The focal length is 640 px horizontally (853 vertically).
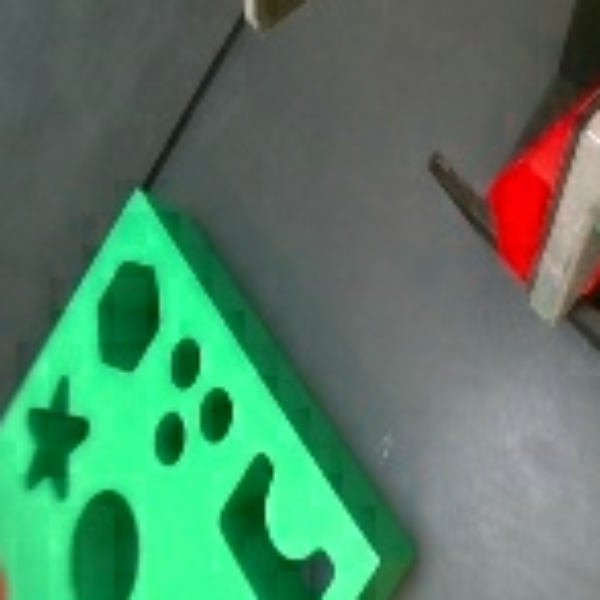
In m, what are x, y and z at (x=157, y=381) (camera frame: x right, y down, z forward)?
(-0.080, 0.034, 0.373)

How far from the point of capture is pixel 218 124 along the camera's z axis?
448mm

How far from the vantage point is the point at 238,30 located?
0.452 metres

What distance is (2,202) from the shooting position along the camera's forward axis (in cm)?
45.6

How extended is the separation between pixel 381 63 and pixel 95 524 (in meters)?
0.271

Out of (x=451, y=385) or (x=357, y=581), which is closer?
(x=357, y=581)

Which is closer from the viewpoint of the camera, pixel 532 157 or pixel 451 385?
pixel 532 157

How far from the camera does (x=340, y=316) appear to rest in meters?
0.375

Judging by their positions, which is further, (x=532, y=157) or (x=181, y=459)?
(x=181, y=459)

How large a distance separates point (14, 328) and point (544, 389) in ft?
1.206

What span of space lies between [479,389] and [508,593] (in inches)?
2.95

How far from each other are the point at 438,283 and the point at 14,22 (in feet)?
0.996

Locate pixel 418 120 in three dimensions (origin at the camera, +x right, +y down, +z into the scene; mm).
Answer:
(70, -80, 369)

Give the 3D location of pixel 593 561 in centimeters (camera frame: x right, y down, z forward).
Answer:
(13.6, 9.1, 28.8)

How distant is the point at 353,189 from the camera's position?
38.5 cm

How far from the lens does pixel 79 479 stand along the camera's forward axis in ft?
1.284

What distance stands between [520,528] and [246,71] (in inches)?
11.15

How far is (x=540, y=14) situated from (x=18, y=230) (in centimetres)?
36.1

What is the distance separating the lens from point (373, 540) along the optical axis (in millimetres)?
301

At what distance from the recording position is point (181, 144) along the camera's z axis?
46.2 centimetres

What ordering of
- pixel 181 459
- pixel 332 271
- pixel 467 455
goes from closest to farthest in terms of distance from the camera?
pixel 467 455 → pixel 181 459 → pixel 332 271

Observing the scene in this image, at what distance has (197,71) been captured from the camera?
450 millimetres

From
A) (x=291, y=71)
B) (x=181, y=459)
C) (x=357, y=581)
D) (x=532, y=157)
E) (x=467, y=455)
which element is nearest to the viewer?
(x=532, y=157)
